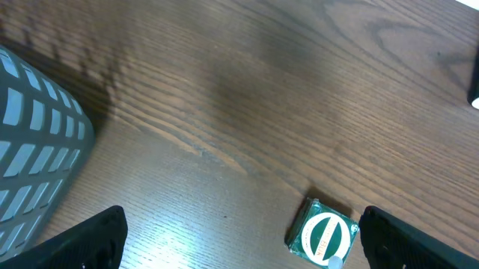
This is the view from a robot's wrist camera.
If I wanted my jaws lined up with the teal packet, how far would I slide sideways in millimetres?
90mm right
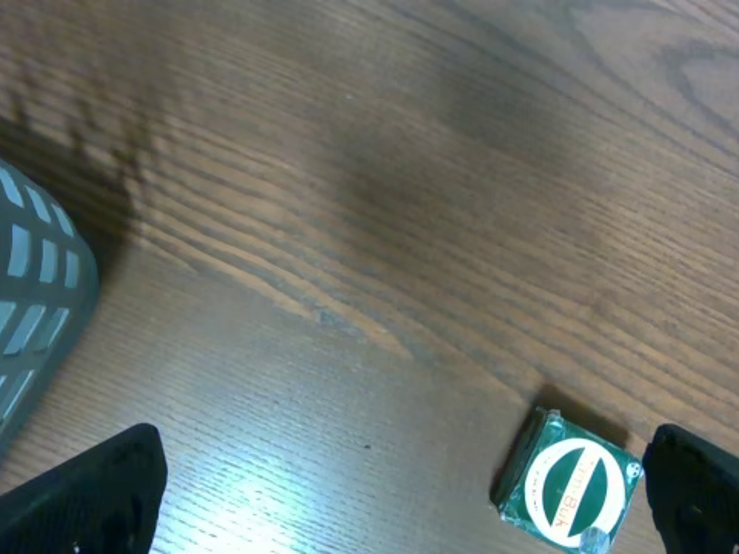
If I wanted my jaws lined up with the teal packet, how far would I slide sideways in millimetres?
92mm right
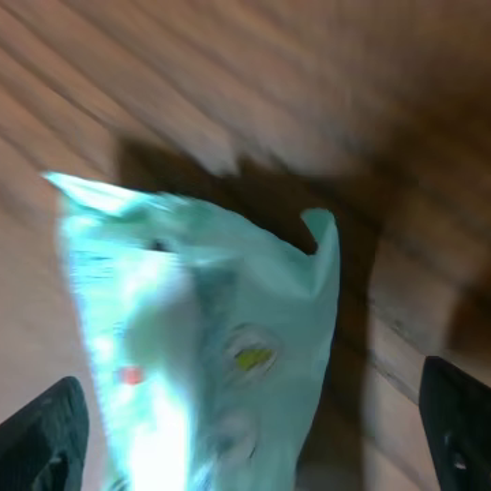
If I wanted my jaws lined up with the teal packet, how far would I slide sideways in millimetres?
6mm left
